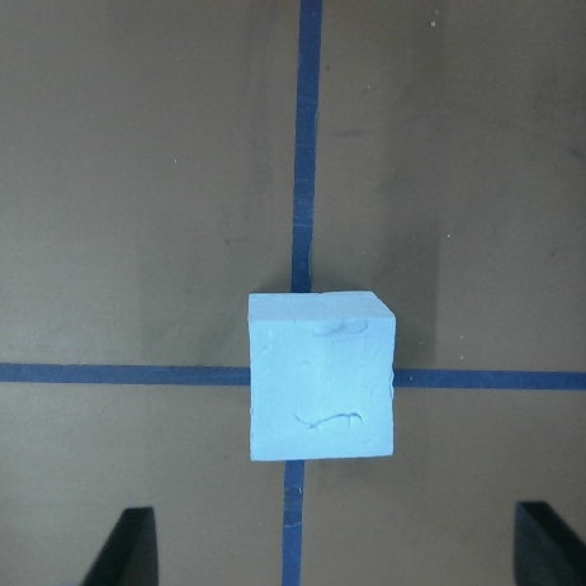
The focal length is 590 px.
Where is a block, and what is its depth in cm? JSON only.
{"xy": [324, 348], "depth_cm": 23.7}
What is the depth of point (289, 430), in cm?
24.4
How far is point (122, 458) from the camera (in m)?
0.306
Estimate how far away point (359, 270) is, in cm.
28.9
